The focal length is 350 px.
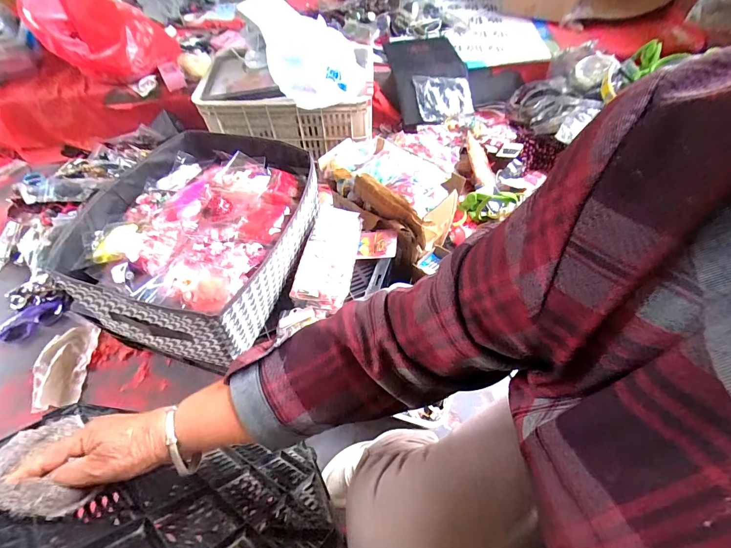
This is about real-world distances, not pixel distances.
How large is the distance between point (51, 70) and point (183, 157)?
108.7 centimetres

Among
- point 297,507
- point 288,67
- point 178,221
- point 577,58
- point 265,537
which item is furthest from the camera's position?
point 577,58

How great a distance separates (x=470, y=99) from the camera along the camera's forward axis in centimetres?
125.4

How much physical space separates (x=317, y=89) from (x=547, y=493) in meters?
0.953

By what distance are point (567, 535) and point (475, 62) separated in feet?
4.874

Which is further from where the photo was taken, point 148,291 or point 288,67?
point 288,67

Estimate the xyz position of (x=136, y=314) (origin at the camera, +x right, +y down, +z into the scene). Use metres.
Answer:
(-0.372, 0.066, 0.567)

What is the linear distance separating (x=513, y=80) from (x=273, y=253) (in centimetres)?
120.9

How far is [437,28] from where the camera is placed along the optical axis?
138.5 cm

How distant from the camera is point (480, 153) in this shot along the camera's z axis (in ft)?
3.906

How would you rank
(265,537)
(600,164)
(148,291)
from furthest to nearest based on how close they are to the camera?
1. (148,291)
2. (265,537)
3. (600,164)

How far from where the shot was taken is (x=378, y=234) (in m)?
0.779

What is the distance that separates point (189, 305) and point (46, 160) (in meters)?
1.313

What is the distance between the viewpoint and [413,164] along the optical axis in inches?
30.19

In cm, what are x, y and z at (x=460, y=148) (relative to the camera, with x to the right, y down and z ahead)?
(32.5, -43.2, 119.9)

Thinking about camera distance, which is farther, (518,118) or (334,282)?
(518,118)

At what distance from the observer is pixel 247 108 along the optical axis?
3.209ft

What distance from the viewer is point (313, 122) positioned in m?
1.030

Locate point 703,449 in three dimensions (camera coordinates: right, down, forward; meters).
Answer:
(0.144, 0.075, 0.148)

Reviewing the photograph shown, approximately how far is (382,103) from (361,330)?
48.43 inches

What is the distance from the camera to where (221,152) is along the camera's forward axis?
29.47 inches

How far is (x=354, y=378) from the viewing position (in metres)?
0.307

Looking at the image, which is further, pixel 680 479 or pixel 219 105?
pixel 219 105
